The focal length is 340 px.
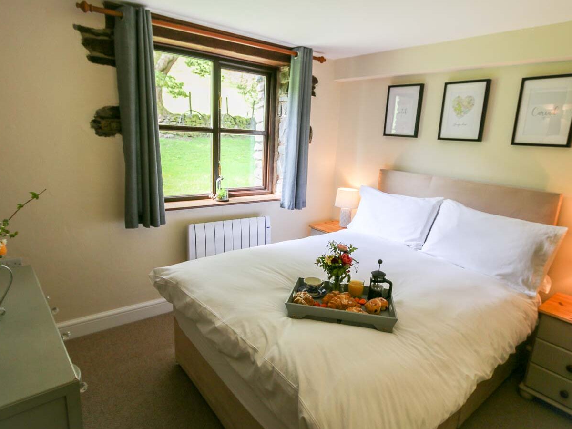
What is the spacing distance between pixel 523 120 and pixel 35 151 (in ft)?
10.7

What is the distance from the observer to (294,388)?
1.16m

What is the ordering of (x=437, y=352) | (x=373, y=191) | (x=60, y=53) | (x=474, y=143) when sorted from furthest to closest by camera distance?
(x=373, y=191) → (x=474, y=143) → (x=60, y=53) → (x=437, y=352)

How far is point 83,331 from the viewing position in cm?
253

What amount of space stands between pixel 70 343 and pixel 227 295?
1.51 meters

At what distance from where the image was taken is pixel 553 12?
1.91 meters

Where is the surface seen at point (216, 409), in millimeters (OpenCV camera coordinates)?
(-361, 1019, 1804)

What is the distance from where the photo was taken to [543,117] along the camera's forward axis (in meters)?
2.23

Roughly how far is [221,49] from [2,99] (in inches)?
59.3

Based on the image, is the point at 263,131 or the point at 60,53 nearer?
the point at 60,53

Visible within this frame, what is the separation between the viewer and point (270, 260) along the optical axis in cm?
216

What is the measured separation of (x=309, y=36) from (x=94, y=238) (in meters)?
2.25

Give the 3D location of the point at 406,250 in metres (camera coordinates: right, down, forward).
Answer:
(0.90, 0.27, 2.50)

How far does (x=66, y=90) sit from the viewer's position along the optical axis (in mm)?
2235

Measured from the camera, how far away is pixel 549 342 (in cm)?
191

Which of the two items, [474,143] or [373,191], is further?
[373,191]

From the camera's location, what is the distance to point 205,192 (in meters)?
3.18

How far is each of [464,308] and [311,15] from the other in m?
2.00

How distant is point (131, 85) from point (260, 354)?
6.35 ft

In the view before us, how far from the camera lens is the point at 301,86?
306 centimetres

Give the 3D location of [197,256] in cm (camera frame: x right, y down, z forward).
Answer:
(-74, 35, 289)

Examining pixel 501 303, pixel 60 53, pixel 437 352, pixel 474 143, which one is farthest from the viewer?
pixel 474 143

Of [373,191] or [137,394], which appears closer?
[137,394]
